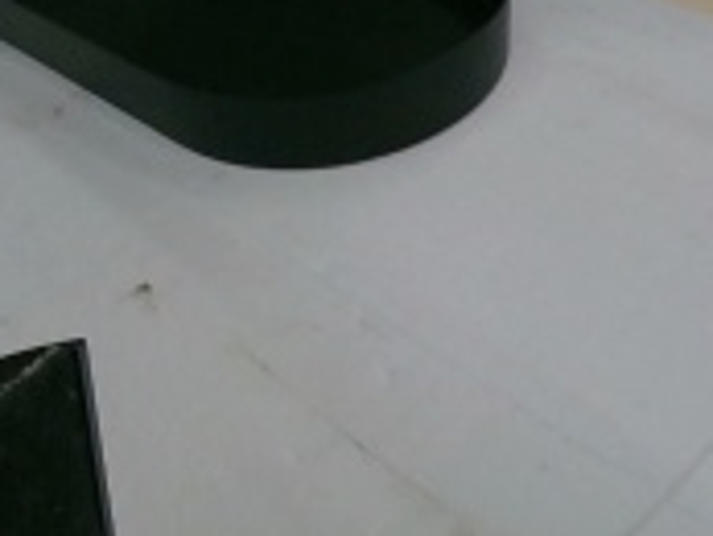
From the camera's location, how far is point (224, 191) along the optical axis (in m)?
0.314

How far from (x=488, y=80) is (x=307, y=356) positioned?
0.140 metres

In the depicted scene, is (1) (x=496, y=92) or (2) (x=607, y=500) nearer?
(2) (x=607, y=500)

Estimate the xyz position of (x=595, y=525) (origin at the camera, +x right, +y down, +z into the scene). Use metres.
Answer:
(0.058, 0.062, 0.209)

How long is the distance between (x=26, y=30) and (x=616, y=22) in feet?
0.789

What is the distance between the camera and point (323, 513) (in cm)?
21.7

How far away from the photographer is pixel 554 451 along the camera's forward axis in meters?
0.224

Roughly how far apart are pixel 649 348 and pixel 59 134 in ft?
0.767

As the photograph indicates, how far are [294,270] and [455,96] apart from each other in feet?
0.299

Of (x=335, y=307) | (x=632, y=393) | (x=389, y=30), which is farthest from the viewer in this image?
(x=389, y=30)

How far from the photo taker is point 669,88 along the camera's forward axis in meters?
0.334

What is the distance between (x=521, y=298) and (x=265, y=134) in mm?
106

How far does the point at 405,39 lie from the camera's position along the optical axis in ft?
1.222

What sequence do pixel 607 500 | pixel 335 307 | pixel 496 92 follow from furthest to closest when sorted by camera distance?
pixel 496 92 > pixel 335 307 > pixel 607 500

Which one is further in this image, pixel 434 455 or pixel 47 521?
pixel 434 455

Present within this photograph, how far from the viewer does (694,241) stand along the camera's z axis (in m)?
0.276

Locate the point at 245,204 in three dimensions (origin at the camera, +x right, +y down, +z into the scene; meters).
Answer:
(-0.037, -0.021, 0.309)

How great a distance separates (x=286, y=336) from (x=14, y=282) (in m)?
0.097

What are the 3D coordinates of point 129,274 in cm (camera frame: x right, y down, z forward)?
(-7.1, 0.3, 29.1)

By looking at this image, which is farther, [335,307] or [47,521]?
[335,307]

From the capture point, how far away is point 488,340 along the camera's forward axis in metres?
0.252

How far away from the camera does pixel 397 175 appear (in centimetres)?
31.4

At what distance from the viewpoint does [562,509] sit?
0.213 m
